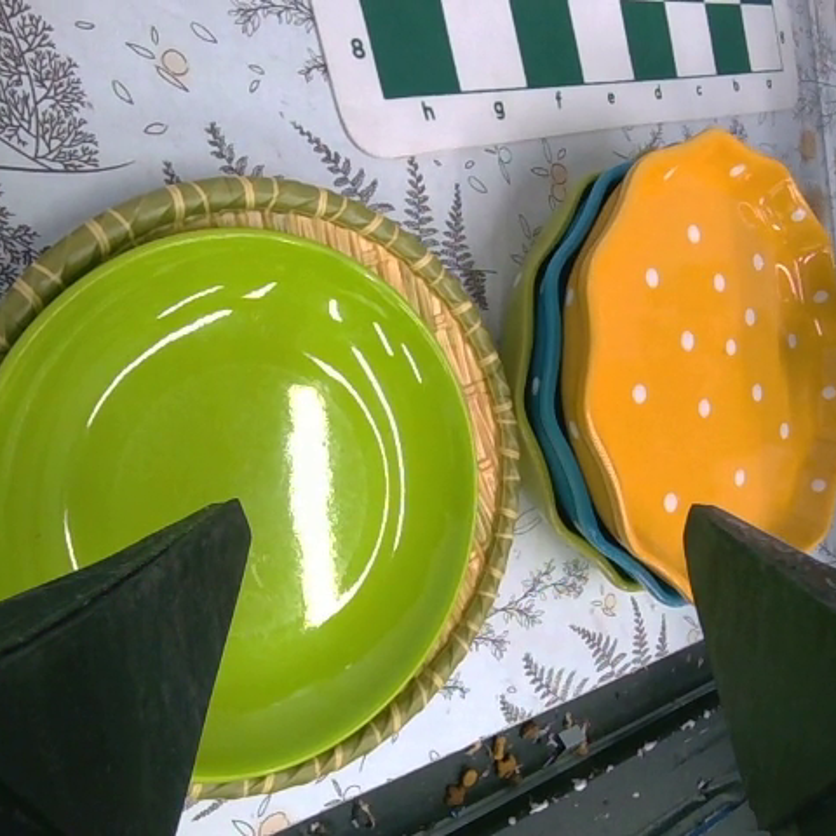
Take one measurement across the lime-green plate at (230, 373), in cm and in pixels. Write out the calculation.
True span ≈ 14.8 cm
Opposite edges: (30, 328), (433, 643)
Span in pixels = √((433 - 30)² + (643 - 328)²) = 512 px
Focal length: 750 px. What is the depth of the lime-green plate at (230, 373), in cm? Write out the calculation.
Distance = focal length · true span / span in pixels = 750 · 14.8 / 512 = 21.7 cm
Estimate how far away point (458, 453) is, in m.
0.254
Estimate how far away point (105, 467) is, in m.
0.189
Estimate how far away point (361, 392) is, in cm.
23.9
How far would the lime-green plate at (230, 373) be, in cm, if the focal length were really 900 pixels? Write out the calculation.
Distance = focal length · true span / span in pixels = 900 · 14.8 / 512 = 26.0 cm
